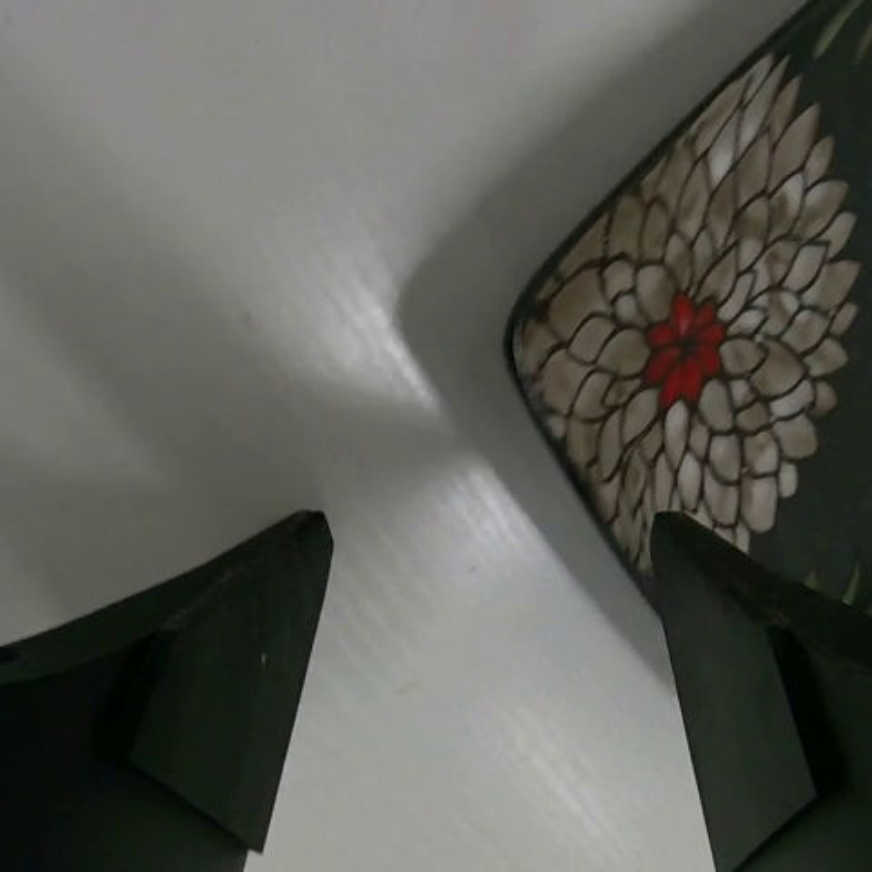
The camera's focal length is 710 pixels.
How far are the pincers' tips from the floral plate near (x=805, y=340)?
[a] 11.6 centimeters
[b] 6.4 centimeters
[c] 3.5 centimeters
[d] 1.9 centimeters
[a] 11.6 centimeters
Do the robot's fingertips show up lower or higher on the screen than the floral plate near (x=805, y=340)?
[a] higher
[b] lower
[b] lower
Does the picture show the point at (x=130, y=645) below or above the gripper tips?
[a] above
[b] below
[b] below
